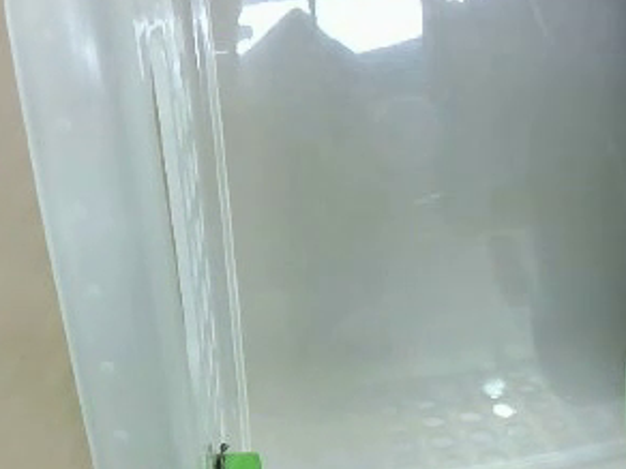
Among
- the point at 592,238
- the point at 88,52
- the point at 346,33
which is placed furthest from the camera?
the point at 592,238

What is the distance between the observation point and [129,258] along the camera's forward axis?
0.09 m

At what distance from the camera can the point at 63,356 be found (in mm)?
195

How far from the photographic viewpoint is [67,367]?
196 millimetres

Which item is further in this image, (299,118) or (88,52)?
(299,118)

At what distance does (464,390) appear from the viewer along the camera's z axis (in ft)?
0.70

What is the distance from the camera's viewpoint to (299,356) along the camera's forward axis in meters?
0.20

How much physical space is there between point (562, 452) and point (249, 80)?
5.51 inches

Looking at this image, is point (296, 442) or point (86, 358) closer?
point (86, 358)

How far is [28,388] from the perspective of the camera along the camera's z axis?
19.8cm

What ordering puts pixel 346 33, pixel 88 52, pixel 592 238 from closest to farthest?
pixel 88 52, pixel 346 33, pixel 592 238

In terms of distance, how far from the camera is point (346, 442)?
0.702ft

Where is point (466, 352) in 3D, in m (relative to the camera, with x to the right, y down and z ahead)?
(0.043, 0.032, 0.212)

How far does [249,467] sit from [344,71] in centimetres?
9.1

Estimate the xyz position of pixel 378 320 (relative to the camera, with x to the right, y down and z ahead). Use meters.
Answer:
(0.018, 0.023, 0.205)

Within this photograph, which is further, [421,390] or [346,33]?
[421,390]

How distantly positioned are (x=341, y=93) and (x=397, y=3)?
0.082ft

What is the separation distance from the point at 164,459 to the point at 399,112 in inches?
4.43

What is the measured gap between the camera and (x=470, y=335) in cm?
21.1

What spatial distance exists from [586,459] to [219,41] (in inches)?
6.27

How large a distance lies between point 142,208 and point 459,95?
0.12m

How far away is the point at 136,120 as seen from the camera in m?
0.08

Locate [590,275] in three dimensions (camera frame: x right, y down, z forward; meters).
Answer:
(0.077, 0.010, 0.207)
